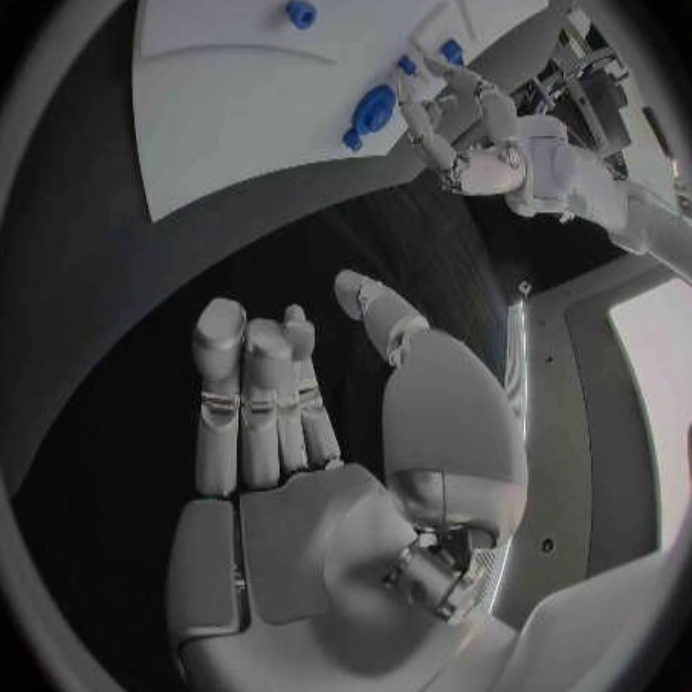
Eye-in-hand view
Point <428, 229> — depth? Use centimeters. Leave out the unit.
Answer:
151.3
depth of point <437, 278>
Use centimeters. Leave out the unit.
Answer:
137.9
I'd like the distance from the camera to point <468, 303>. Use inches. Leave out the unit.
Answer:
60.0
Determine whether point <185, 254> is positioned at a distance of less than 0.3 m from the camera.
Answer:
yes
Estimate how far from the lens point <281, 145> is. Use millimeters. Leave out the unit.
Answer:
158
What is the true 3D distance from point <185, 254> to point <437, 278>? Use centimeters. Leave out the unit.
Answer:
149.9
